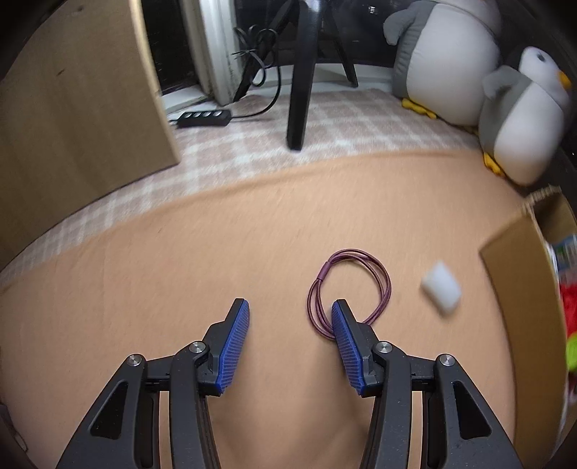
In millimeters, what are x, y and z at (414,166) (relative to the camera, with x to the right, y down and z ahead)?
(117, -75, 176)

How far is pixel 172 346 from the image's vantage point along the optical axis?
115 mm

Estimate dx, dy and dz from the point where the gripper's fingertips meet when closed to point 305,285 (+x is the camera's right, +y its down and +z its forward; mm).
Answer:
(10, -12, 1)

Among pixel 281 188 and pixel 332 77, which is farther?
pixel 332 77

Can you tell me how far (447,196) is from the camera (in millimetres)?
162

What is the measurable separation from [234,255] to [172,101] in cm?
25.6

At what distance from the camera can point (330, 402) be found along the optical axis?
0.329ft

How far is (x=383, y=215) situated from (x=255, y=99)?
0.207 meters

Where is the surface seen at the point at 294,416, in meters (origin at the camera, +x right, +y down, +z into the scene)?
(0.002, 0.094, 0.097)

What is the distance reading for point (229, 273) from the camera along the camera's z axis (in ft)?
0.444

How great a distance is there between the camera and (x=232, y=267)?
13.7 cm

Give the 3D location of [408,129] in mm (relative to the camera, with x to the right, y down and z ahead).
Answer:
(141, -139, 211)

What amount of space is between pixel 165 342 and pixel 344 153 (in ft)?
0.672

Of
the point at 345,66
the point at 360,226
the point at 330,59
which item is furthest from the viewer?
the point at 330,59

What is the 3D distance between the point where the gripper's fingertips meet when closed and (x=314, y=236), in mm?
47

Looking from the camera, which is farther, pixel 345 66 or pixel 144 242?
pixel 345 66

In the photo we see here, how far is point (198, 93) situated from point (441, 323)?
14.22 inches

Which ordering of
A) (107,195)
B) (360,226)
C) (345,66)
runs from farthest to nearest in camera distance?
(345,66) > (107,195) > (360,226)

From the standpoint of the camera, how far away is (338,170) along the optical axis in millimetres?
172

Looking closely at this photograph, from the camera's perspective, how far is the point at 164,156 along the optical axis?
17.4 centimetres

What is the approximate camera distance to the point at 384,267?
0.434ft

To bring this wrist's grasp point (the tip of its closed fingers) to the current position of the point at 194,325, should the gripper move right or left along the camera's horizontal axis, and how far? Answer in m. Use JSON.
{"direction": "left", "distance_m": 0.058}

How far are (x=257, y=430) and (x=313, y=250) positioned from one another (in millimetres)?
118

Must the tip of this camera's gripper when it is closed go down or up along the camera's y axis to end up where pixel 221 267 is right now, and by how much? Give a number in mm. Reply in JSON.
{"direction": "up", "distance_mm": 22}

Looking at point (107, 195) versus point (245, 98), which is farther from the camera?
point (245, 98)

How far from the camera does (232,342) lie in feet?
0.282

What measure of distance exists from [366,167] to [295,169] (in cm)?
6.1
